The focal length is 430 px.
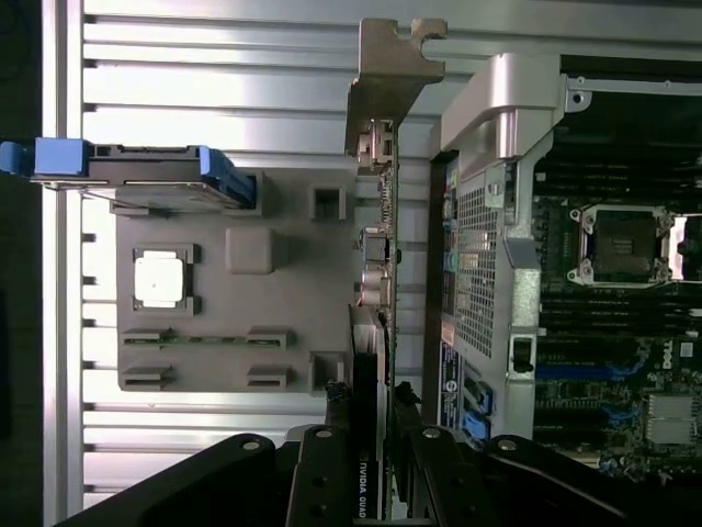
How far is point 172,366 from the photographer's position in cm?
39.9

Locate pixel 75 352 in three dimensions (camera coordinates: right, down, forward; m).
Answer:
(-0.259, 0.080, 0.403)

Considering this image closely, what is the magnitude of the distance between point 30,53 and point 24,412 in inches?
44.11

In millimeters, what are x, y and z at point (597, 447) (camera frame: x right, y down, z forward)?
(231, 167, 399)

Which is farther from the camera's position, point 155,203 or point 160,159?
point 155,203

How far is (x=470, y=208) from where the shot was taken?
1.054 feet

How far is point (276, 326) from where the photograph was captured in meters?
0.402

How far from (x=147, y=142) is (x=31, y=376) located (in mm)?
1346

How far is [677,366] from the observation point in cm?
40.0

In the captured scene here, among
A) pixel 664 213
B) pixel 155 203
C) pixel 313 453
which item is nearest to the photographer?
pixel 313 453

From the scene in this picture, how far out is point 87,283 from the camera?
403mm

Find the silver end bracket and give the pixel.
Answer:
(387, 78)

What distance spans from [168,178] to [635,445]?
459mm

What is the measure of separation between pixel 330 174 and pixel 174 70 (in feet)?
0.570

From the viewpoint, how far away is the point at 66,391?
40.6cm

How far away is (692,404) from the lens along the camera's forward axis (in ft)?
1.306

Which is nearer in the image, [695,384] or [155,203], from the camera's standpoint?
[155,203]

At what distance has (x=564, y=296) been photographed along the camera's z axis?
393 mm
